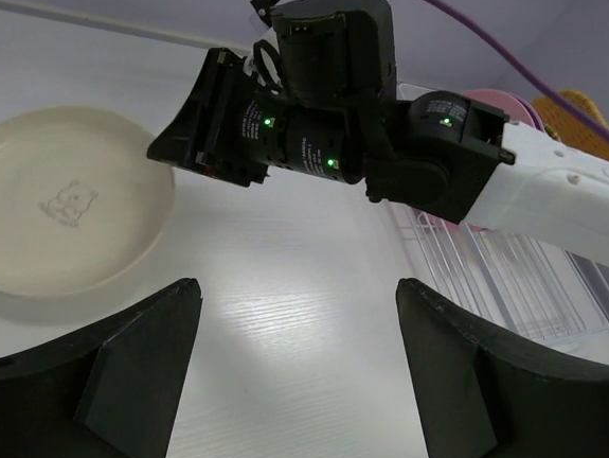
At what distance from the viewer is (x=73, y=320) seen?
1.175ft

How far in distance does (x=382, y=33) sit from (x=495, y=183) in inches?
4.25

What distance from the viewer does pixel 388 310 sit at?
1.658ft

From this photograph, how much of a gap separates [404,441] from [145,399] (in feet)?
1.275

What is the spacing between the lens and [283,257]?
486 millimetres

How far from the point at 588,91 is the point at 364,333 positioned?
674mm

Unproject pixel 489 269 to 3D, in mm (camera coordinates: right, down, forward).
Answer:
(281, 62, 619)

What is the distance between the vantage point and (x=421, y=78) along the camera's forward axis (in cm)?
88.7

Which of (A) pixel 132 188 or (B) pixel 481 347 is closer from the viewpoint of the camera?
(B) pixel 481 347

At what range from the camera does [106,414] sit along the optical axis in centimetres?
8.4

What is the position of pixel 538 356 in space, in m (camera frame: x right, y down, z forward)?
(0.043, 0.023, 0.074)

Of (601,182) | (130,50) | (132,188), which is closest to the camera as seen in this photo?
(601,182)

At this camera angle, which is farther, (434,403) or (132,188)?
(132,188)

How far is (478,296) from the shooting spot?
0.589 meters

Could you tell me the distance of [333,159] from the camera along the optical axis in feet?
0.895

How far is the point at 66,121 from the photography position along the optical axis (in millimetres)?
426

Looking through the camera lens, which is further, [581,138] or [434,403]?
[581,138]

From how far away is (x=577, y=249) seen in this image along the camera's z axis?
260 millimetres

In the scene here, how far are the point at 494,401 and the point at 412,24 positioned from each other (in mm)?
818

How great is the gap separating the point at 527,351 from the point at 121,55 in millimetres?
614

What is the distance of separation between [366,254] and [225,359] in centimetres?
23.7

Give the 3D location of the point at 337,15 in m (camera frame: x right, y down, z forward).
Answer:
(0.017, -0.112, 0.219)

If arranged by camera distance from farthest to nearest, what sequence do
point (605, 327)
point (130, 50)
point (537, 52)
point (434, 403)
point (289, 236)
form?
point (537, 52) > point (605, 327) > point (130, 50) > point (289, 236) > point (434, 403)
